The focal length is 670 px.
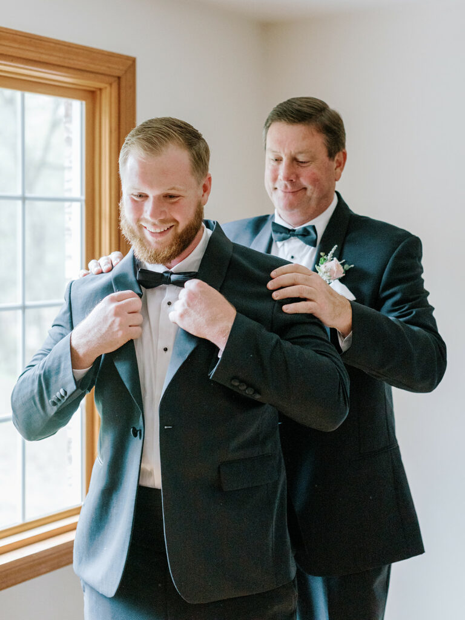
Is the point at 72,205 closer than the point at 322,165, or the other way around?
the point at 322,165

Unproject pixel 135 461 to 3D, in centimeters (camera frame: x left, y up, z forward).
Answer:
(22, -34, 152)

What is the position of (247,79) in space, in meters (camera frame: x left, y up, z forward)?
(-0.08, 1.26, 3.67)

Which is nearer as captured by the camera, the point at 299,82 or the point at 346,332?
the point at 346,332

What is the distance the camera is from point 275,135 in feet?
7.18

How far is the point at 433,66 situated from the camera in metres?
3.08

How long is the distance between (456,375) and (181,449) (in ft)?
6.47

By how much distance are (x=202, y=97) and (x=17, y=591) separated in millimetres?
2410

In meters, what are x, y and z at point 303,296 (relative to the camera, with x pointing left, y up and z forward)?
(-0.17, 0.03, 1.60)

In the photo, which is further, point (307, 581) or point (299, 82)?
point (299, 82)

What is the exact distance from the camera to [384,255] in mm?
2031

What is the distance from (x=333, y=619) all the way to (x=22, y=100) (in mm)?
2245

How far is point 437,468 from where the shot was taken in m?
3.21

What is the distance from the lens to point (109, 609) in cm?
157

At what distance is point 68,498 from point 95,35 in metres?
2.04

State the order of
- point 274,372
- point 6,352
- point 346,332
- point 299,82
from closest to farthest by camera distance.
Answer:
point 274,372
point 346,332
point 6,352
point 299,82

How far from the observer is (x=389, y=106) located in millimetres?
3266

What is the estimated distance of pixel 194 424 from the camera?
4.91 ft

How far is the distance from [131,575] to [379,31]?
278 centimetres

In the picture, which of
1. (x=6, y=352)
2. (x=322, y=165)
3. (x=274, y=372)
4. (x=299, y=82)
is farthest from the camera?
(x=299, y=82)

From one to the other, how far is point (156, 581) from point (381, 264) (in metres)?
1.10

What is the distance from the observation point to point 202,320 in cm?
145

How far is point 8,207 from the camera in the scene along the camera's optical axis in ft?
9.10
